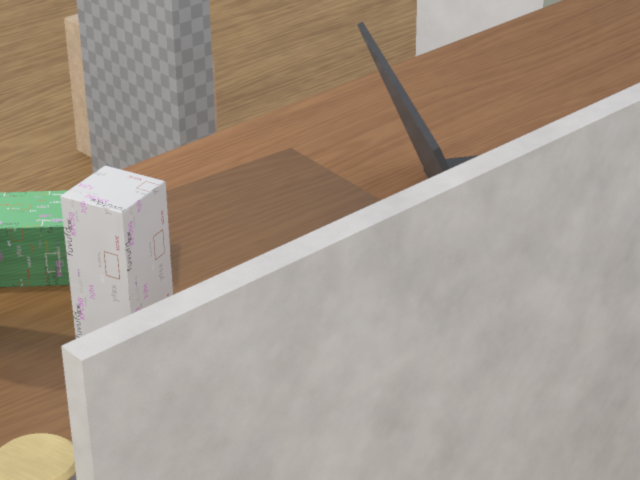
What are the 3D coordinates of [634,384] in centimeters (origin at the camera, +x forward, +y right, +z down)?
(126.2, 27.0, 12.4)

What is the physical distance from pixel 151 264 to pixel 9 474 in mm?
288

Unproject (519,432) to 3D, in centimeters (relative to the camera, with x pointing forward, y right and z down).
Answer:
(116.0, 15.7, 15.2)

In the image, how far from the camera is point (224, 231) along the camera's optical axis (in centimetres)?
173.5

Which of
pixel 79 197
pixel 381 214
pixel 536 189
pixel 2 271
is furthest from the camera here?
pixel 2 271

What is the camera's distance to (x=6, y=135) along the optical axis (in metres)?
3.627

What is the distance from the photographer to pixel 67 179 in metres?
3.421

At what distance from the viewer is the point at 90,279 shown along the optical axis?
1389 mm

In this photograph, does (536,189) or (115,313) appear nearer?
(536,189)

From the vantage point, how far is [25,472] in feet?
3.864

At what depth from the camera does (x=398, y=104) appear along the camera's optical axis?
67.15 inches

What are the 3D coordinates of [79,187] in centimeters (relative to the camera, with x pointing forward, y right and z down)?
(137.2, -22.4, -4.9)

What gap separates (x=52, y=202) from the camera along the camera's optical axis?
1641 mm

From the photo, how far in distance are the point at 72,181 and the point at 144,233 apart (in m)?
2.085

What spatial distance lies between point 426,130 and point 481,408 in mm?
458

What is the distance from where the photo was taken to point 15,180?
3418 millimetres

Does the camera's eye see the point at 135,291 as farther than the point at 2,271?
No

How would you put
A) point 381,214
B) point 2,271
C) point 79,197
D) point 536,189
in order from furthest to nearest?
point 2,271, point 79,197, point 536,189, point 381,214

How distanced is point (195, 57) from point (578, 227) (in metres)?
1.785

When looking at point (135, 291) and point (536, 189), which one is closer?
point (536, 189)

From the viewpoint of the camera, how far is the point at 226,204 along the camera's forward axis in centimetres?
179.3

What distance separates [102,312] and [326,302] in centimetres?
51.2

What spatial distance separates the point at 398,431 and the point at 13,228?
0.688 meters
